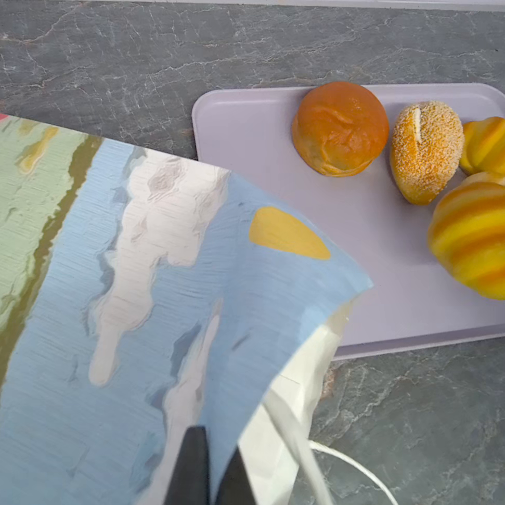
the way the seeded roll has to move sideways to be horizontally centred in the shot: left.
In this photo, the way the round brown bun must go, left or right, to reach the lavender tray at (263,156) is left.
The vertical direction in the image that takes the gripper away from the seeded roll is down.
